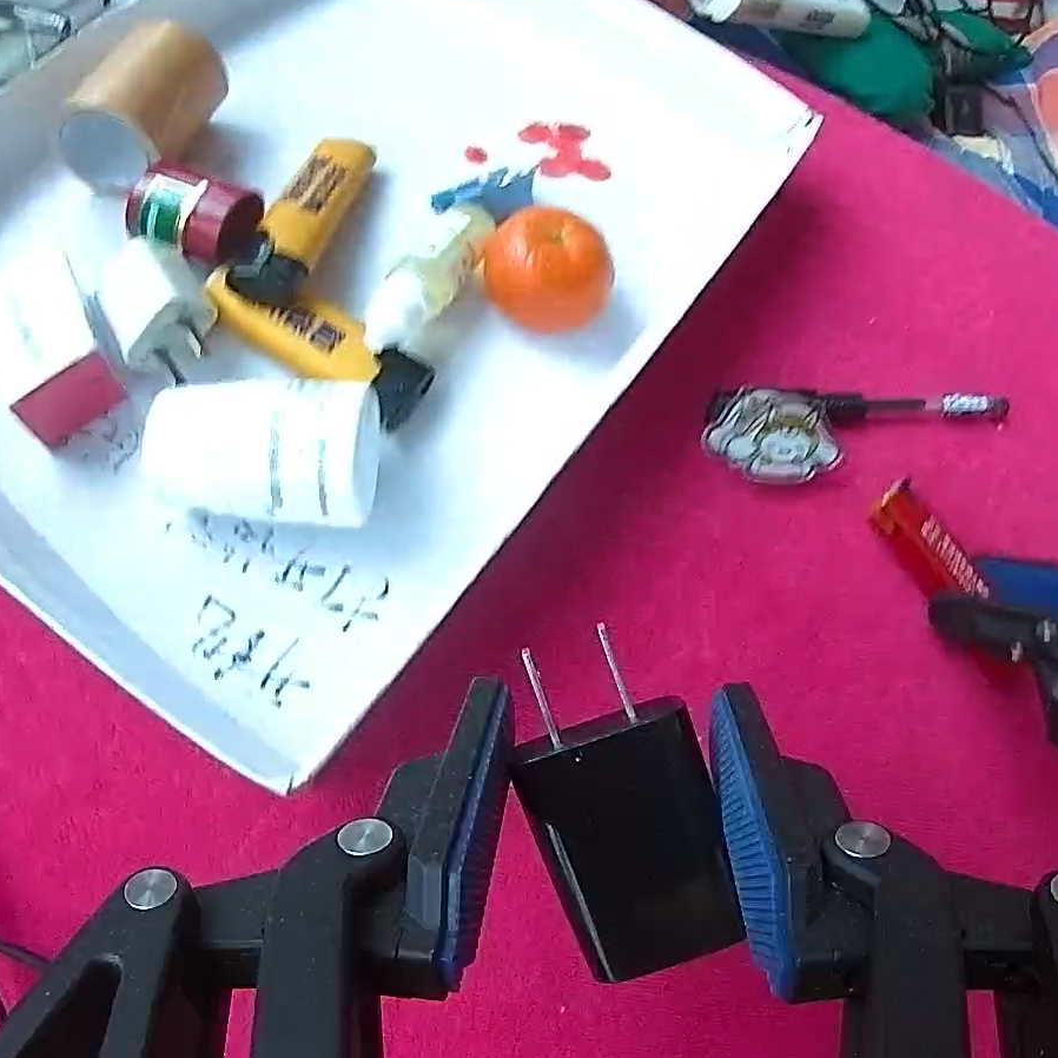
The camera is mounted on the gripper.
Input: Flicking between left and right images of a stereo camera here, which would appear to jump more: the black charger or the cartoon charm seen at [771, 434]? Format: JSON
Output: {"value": "the black charger"}
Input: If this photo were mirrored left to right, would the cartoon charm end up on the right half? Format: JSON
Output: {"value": "no"}
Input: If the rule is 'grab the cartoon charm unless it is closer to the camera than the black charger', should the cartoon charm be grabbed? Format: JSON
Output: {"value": "yes"}
